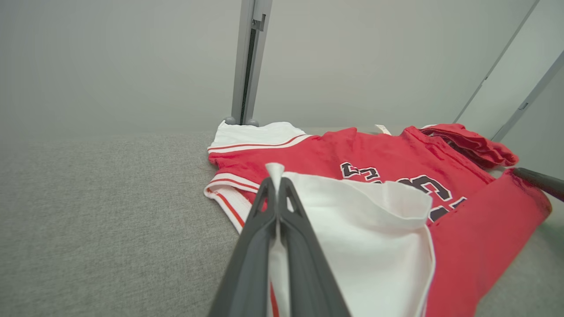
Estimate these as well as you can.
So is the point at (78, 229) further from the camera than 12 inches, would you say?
Nope

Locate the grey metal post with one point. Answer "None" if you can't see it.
(249, 62)

